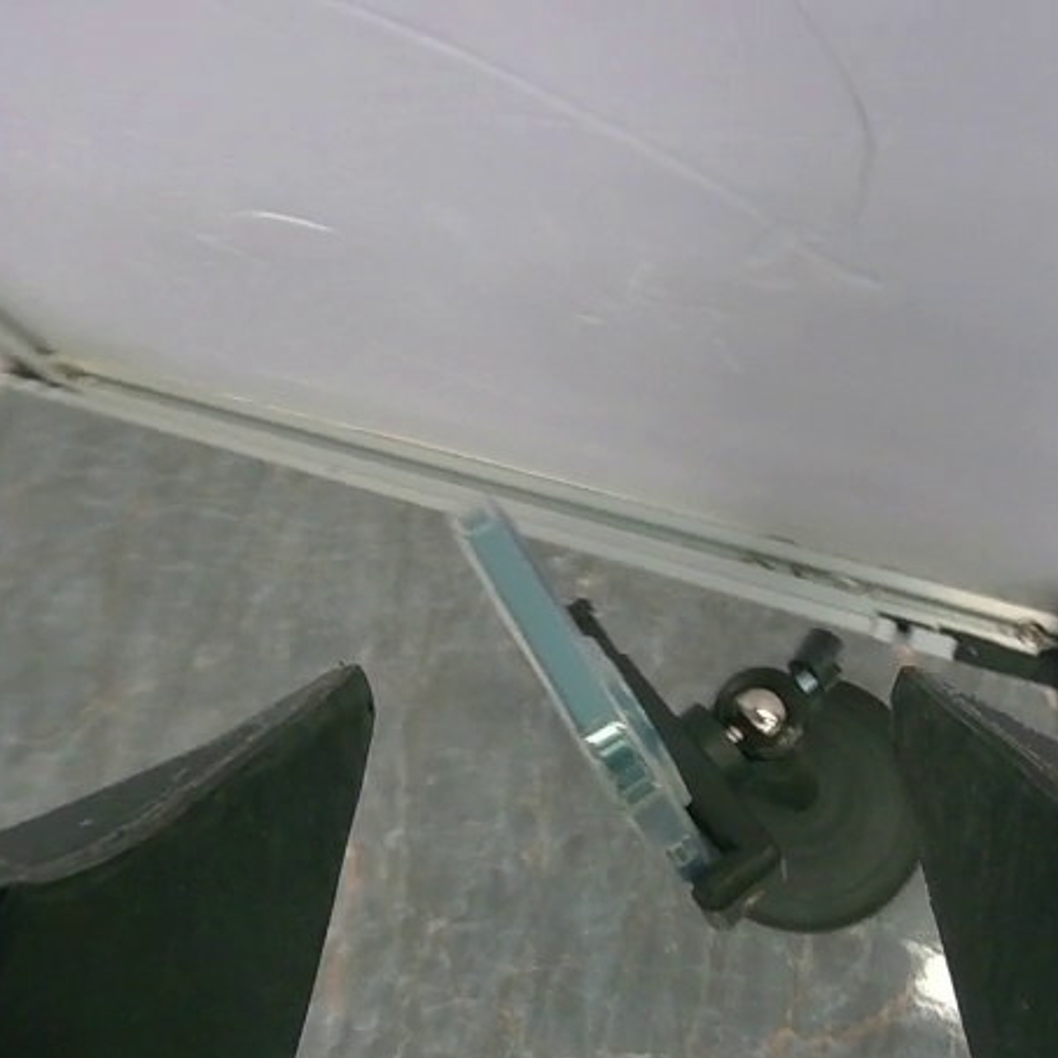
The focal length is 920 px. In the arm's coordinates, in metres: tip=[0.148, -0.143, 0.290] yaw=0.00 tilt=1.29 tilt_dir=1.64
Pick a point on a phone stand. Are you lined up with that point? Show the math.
Phone stand: at (832, 867)
Going straight down, the gripper lands at: (714, 794)
Gap right in the picture: about 0.026 m
Gap up in the picture: about -0.003 m
Picture right, in the arm's axes = (cos(yaw), sin(yaw)) = (cos(0.00), sin(0.00)) = (1.000, 0.000)
Picture up, in the arm's axes = (-sin(yaw), cos(yaw)) = (0.000, 1.000)
Move = gap right * picture right + gap up * picture up = 0.026 * (1.000, 0.000) + (-0.003) * (0.000, 1.000) = (0.026, -0.003) m
Target = tip + move = (0.148, -0.143) + (0.026, -0.003) = (0.174, -0.146) m
Length of the move = sqrt(0.026^2 + (-0.003)^2) = 0.026 m
Lined up (within 0.02 m)? 0.026 >= 0.02, so no
